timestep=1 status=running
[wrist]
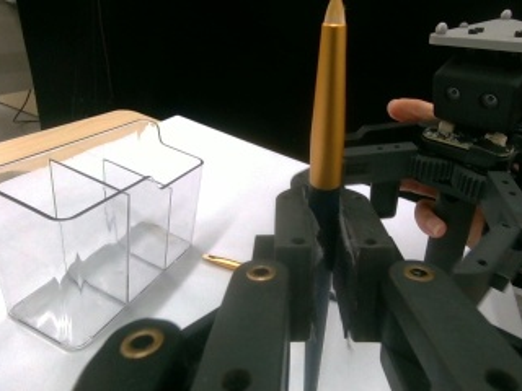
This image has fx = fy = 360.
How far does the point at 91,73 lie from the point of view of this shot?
approximately 118.3 centimetres
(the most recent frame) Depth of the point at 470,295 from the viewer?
approximately 11.7 centimetres
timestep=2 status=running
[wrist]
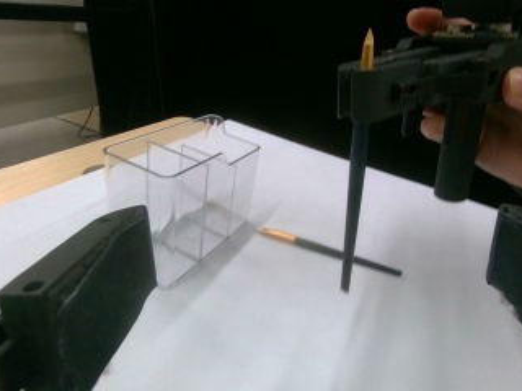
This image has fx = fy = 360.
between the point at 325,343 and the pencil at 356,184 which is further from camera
the point at 325,343
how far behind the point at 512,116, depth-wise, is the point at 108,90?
approximately 104.6 centimetres
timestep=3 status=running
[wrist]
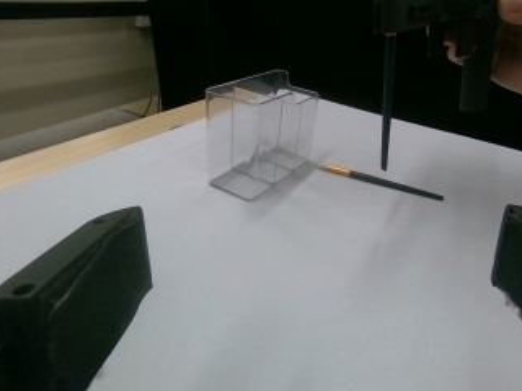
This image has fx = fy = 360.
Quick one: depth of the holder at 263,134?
approximately 32.6 centimetres
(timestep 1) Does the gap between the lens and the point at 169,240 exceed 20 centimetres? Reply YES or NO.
YES
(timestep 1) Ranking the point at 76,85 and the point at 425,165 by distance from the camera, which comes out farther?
the point at 76,85
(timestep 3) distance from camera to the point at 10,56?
approximately 132.2 centimetres
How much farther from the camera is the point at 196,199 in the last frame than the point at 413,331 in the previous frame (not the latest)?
7.7 centimetres
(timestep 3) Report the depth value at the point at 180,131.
approximately 49.0 centimetres
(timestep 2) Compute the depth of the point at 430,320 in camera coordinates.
approximately 29.0 centimetres
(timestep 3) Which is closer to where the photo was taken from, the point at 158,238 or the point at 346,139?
the point at 158,238
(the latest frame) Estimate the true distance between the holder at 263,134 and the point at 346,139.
approximately 21.8 centimetres
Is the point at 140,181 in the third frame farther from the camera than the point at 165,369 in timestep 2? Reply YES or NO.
YES
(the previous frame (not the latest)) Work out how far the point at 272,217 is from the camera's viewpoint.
approximately 38.9 centimetres
